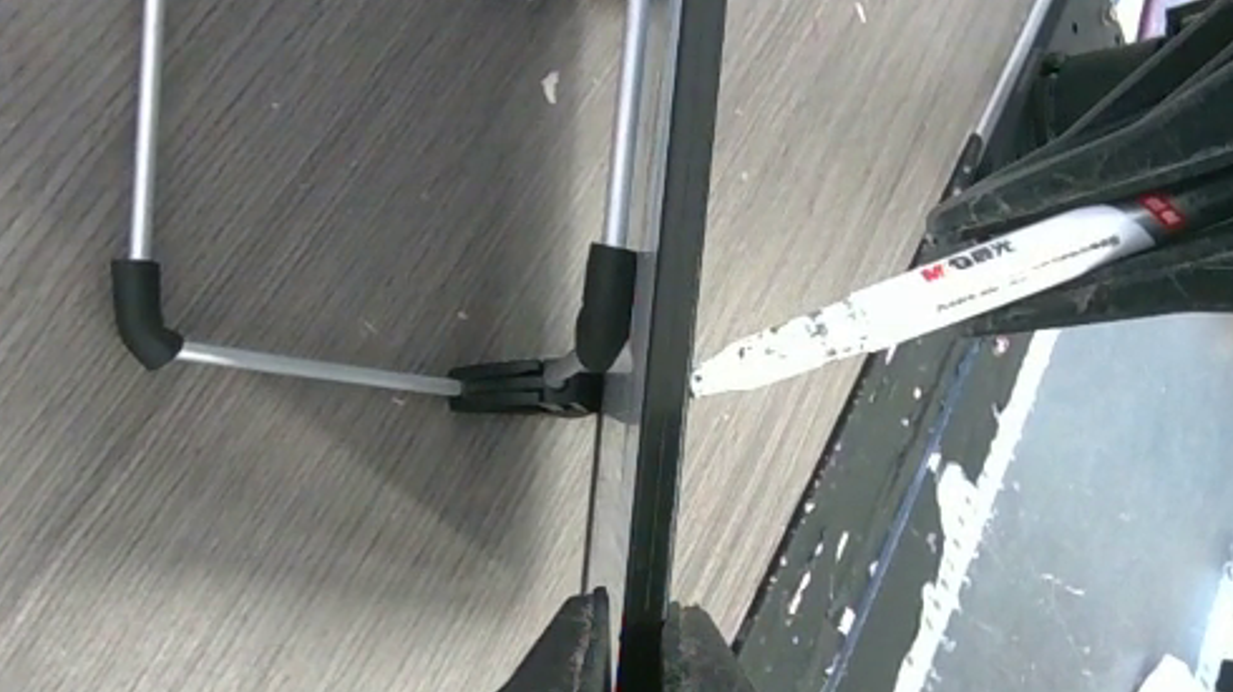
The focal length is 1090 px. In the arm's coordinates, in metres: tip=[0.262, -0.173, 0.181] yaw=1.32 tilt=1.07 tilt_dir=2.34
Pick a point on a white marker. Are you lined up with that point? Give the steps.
White marker: at (1027, 260)
Spot straight below the gripper: (169, 552)
Error right in the image ≈ 0.062 m
Error up in the image ≈ 0.054 m
Image right, in the arm's axes = (cos(yaw), sin(yaw)) = (cos(1.32), sin(1.32)) = (0.248, 0.969)
Image up, in the arm's axes = (-sin(yaw), cos(yaw)) = (-0.969, 0.248)
Move = error right × image right + error up × image up = 0.062 × (0.248, 0.969) + 0.054 × (-0.969, 0.248) = (-0.037, 0.073) m
Goal = tip + move = (0.262, -0.173) + (-0.037, 0.073) = (0.225, -0.100) m
Length of the move = √((-0.037)² + 0.073²) = 0.082 m
Lined up (within 0.02 m)? 0.082 ≥ 0.02, so no
